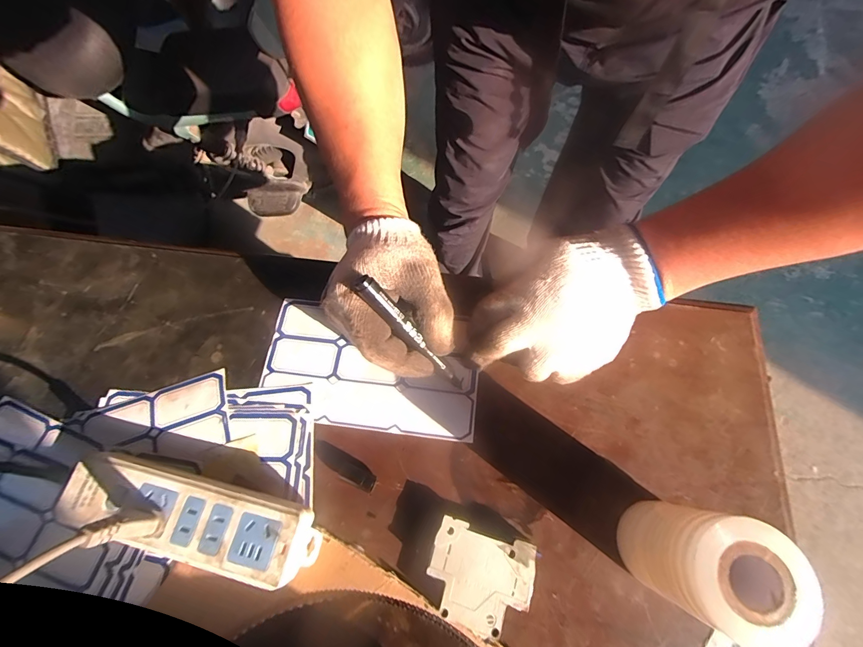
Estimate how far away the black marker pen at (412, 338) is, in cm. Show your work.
Edges: (358, 277), (459, 388)
Real span across the line of sight ≈ 11.9 cm
Span in pixels = √((459 − 358)² + (388 − 277)²) = 150 px
Focal length ≈ 370 px
Distance = focal length × real span / span in pixels = 370 × 11.9 / 150 = 29.4 cm
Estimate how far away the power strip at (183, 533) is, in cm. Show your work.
Edges: (67, 480), (315, 558)
Real span across the line of sight ≈ 21.0 cm
Span in pixels = √((315 − 67)² + (558 − 480)²) = 260 px
Distance = focal length × real span / span in pixels = 370 × 21.0 / 260 = 29.9 cm
